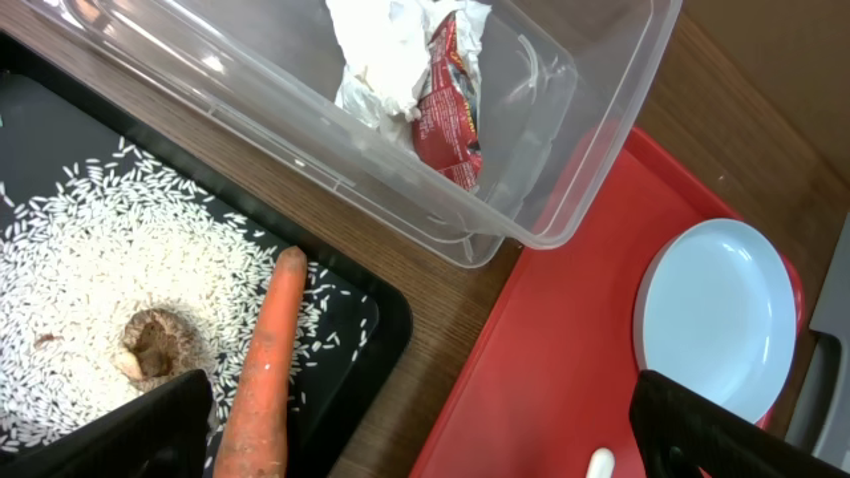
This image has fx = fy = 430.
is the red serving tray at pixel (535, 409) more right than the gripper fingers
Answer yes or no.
yes
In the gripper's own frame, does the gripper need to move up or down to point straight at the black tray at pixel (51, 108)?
up
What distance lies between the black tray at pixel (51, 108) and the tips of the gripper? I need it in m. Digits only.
0.260
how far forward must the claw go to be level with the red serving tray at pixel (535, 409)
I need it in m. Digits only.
0.163
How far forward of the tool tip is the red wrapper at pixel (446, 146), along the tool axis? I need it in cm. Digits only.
17.9
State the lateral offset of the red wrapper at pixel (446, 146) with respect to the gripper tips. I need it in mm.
right by 13
